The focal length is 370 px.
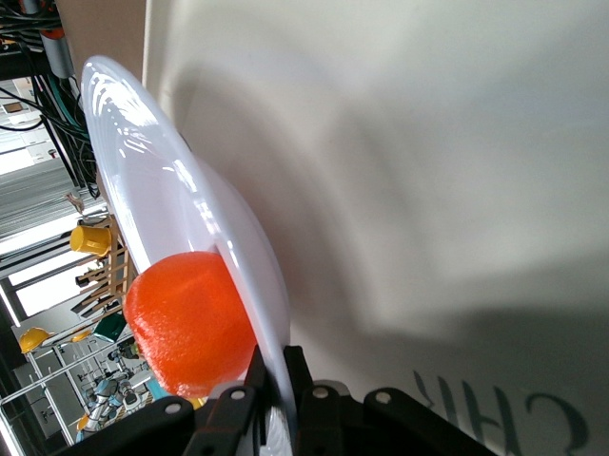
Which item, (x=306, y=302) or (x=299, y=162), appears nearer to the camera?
(x=299, y=162)

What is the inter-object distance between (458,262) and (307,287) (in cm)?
8.9

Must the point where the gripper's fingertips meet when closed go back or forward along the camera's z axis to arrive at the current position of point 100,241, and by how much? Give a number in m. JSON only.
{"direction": "forward", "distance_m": 0.742}

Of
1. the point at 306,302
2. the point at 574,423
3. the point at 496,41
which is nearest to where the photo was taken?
the point at 496,41

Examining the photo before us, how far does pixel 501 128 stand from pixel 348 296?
90 mm

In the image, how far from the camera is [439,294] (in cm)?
10.3

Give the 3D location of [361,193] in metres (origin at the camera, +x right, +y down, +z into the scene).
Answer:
(0.017, -0.011, 0.113)

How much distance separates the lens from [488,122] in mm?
72

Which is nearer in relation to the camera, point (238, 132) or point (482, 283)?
point (482, 283)

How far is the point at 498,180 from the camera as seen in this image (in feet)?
0.25

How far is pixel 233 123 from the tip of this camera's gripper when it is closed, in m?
0.11

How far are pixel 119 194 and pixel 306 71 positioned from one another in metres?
0.16

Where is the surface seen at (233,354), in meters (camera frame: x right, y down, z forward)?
(-0.031, 0.053, 0.154)

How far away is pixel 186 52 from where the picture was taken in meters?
0.17

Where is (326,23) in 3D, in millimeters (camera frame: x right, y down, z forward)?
(5, -54, 96)

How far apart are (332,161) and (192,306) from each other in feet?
0.29

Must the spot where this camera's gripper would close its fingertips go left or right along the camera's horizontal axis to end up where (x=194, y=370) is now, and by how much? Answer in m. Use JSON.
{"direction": "left", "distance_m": 0.035}

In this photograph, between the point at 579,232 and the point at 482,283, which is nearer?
the point at 579,232

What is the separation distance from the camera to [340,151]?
0.11 m

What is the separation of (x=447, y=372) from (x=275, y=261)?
0.08 metres

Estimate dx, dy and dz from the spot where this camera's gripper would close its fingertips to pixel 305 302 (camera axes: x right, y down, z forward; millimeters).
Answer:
(10, -24, 16)

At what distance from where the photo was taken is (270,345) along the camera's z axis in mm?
118

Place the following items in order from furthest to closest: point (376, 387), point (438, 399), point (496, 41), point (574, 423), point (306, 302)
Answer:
point (306, 302)
point (376, 387)
point (438, 399)
point (574, 423)
point (496, 41)

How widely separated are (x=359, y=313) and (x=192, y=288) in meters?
0.07

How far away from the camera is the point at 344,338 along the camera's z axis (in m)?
0.16

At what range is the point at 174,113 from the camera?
22.3cm

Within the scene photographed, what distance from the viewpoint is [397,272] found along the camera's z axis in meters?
0.11
